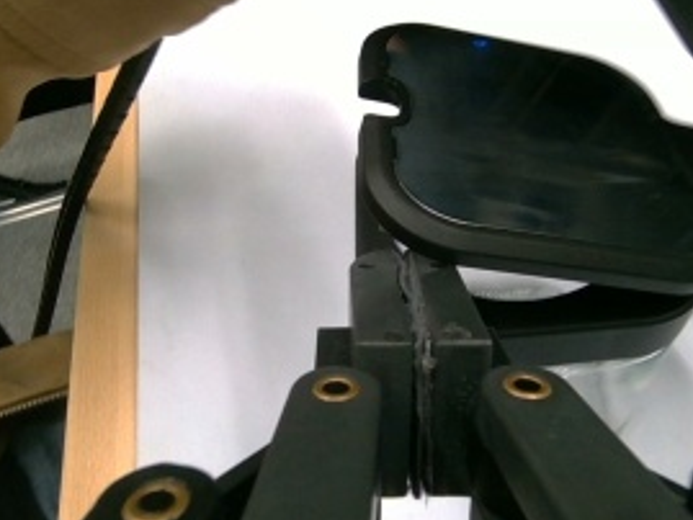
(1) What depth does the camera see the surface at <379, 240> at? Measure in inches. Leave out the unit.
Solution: 4.4
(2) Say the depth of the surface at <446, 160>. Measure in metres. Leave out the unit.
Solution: 0.104
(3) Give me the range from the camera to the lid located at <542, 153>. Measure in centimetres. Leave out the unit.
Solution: 12.0
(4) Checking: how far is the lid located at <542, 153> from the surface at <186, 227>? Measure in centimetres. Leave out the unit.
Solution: 17.9
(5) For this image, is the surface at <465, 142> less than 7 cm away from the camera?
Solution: No
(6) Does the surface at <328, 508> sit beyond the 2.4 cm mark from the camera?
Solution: Yes
